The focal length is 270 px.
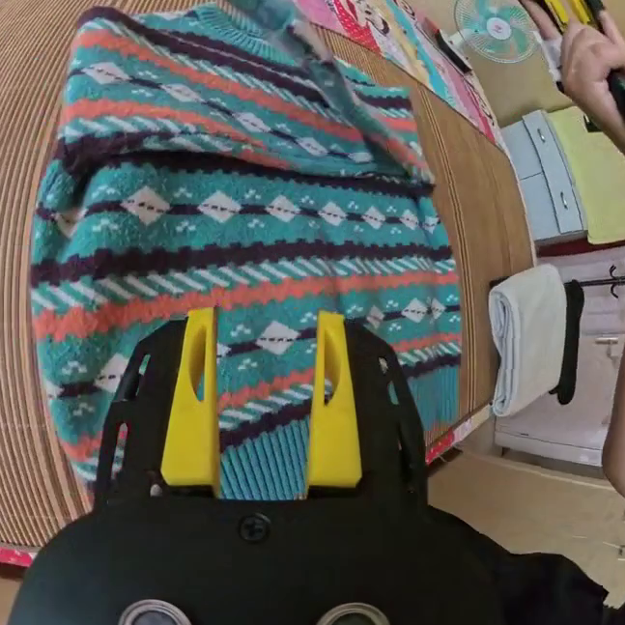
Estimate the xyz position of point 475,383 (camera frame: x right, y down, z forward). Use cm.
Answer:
(35.6, 14.9, 52.6)

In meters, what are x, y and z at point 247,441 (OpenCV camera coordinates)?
(-0.058, 0.122, 0.233)

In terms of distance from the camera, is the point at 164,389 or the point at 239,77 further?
the point at 239,77

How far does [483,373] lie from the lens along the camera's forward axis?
0.55 metres

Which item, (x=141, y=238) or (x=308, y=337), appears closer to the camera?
(x=141, y=238)

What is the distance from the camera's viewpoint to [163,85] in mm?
174

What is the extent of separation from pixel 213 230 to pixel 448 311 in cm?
36.6

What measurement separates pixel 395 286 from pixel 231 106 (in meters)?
0.29

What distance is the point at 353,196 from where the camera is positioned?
0.33 metres

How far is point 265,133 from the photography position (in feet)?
0.83

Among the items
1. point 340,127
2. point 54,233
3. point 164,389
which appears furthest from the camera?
point 340,127

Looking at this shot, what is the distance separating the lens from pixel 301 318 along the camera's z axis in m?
0.27

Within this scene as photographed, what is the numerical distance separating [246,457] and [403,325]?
0.826 feet

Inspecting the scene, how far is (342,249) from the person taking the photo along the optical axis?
31.3 cm

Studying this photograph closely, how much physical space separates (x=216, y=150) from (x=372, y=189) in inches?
8.78

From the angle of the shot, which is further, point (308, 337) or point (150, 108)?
point (308, 337)

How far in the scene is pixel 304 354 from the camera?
0.893ft

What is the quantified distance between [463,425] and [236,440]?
1.535ft

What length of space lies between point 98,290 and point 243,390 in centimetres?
15.0

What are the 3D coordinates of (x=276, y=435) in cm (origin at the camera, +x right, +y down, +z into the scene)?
(-3.3, 12.1, 25.0)

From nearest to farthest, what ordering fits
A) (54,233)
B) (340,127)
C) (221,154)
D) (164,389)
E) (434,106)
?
(164,389) → (54,233) → (221,154) → (340,127) → (434,106)

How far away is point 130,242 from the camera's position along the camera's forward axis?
0.565ft

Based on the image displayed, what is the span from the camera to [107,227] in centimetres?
15.6
